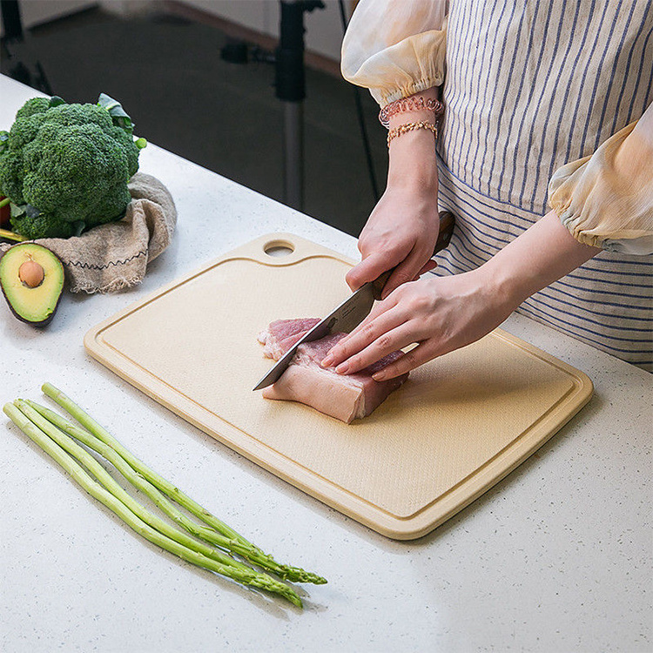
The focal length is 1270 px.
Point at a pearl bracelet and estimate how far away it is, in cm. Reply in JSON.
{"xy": [410, 129], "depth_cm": 119.4}
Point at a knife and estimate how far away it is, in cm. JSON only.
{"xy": [351, 308], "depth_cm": 111.6}
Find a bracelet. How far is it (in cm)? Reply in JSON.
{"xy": [409, 107], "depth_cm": 120.7}
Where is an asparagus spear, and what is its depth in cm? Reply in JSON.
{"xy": [133, 518], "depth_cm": 97.7}
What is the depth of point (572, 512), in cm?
99.6
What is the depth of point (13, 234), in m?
1.23
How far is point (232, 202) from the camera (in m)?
1.34
